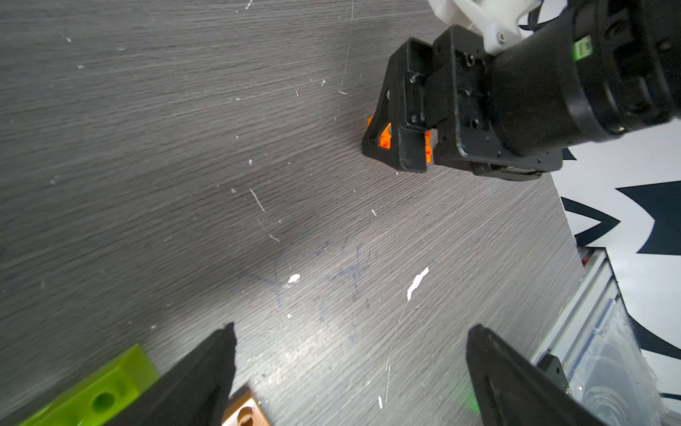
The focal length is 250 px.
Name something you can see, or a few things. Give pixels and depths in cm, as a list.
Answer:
- scratched grey wood-grain table (136, 140): 14.4 cm

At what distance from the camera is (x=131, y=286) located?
0.14m

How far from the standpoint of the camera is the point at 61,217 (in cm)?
12.9

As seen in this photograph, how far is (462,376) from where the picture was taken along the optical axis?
237 mm

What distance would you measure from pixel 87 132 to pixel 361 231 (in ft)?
0.57

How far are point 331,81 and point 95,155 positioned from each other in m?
0.16

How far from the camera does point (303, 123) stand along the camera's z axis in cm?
19.0

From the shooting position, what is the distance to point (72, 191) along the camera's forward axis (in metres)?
0.13

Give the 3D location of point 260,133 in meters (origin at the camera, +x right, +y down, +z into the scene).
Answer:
(-0.056, -0.052, 0.175)

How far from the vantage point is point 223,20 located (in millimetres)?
170

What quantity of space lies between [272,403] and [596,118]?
0.709ft

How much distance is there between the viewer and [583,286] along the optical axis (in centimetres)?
35.8

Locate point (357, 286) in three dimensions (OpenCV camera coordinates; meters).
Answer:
(0.013, 0.053, 0.198)

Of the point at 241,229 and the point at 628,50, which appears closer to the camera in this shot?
the point at 628,50

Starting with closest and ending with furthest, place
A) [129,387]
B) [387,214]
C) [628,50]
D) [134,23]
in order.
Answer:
[628,50] < [129,387] < [134,23] < [387,214]

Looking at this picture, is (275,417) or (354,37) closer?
(275,417)

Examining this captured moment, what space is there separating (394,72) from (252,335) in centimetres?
17.0

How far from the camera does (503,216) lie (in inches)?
11.40
